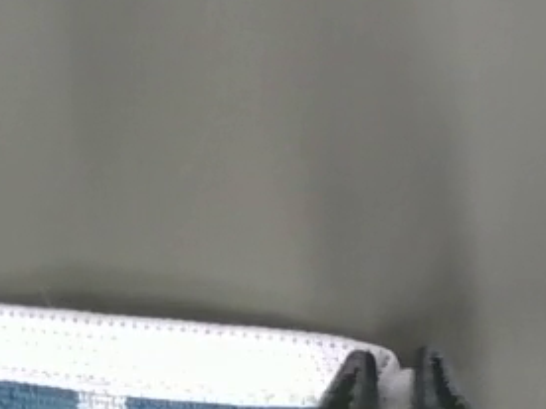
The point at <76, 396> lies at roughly 16 centimeters from the camera.
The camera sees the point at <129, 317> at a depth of 16 centimeters.
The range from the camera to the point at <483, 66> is 14 centimeters.
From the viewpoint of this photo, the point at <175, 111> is 15 centimeters away.
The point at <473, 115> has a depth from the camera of 14 centimeters.
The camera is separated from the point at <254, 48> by 15 centimeters.
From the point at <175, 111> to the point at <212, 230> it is 2 centimeters.
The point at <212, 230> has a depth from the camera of 15 centimeters.
